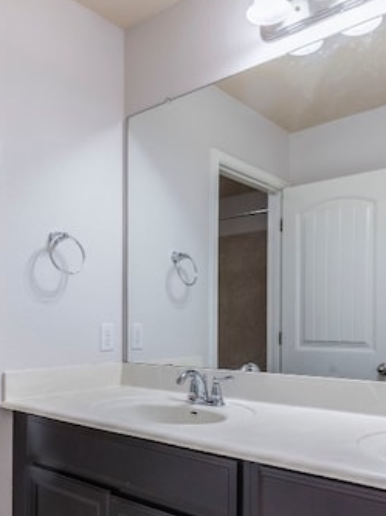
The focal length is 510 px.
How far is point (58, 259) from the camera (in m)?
1.889
